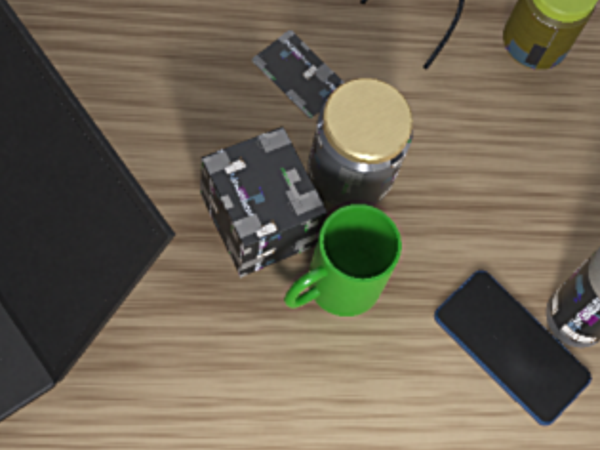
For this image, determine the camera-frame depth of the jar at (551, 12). ~1031 millimetres
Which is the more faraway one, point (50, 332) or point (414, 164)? point (414, 164)
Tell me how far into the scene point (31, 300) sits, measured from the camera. ~935 millimetres
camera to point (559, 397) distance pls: ~986 millimetres
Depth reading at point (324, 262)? ~919 millimetres
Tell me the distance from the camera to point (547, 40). ~1067 millimetres
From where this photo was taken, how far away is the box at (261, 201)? ~949 millimetres
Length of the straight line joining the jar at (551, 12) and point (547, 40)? ~41 millimetres
